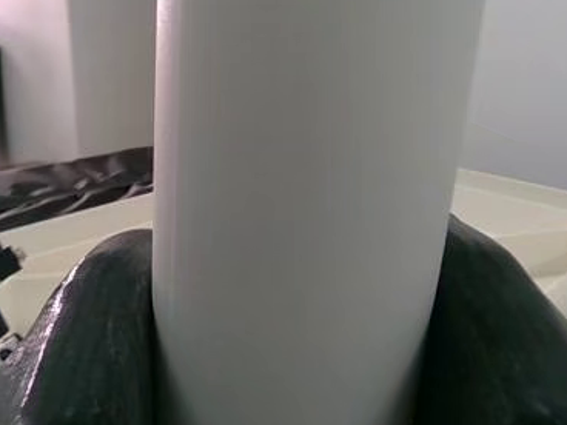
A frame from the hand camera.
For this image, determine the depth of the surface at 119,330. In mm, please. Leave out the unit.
64
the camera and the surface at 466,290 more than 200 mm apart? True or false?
False
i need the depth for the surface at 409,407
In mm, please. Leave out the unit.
75
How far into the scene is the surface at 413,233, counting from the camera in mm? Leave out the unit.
66
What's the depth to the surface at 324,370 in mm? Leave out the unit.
66
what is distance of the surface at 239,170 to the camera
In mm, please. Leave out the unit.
61
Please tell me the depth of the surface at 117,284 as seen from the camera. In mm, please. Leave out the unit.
69
